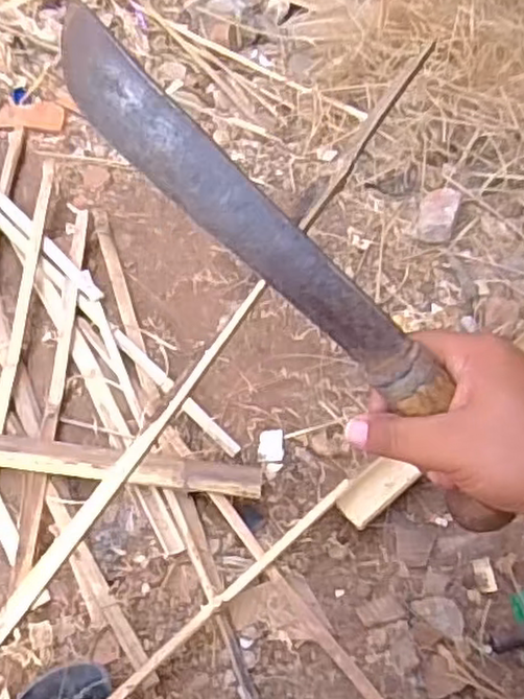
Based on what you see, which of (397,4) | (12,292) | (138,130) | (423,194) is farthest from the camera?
(397,4)

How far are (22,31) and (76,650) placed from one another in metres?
1.199

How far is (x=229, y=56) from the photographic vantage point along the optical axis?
147.1cm

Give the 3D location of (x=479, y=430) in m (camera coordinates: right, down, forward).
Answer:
(0.102, 0.038, 0.337)

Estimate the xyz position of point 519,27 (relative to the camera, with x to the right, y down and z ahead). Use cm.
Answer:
(50.4, -62.8, 144.8)

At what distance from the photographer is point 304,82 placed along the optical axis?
1.428 meters

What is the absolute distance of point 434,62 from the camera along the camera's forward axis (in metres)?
1.399

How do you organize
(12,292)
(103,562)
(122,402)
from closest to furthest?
(103,562), (122,402), (12,292)

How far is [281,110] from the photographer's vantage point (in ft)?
4.614

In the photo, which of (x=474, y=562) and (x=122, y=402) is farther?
(x=122, y=402)

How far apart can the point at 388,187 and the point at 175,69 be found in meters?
0.493

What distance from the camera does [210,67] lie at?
145.8cm

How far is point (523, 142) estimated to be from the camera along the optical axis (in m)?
1.347

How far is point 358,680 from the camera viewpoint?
769 mm

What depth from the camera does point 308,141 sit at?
4.492 ft

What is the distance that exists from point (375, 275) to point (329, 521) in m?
0.456

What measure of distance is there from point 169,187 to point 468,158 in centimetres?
112.7

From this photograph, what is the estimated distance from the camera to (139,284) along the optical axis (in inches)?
44.44

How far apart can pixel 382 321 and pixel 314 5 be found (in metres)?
1.438

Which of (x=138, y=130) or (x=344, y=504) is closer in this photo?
(x=138, y=130)

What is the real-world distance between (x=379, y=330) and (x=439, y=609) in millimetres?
582

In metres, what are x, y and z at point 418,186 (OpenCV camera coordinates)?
(0.287, -0.298, 1.340)

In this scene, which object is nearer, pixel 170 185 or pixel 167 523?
pixel 170 185
